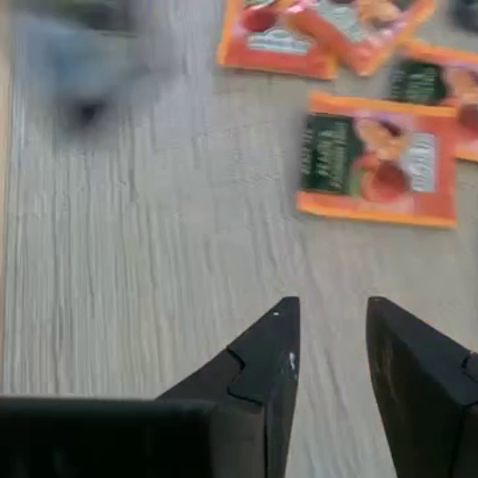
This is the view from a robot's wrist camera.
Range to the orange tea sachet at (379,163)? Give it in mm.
Around 204 millimetres
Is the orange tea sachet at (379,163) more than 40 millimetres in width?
Yes
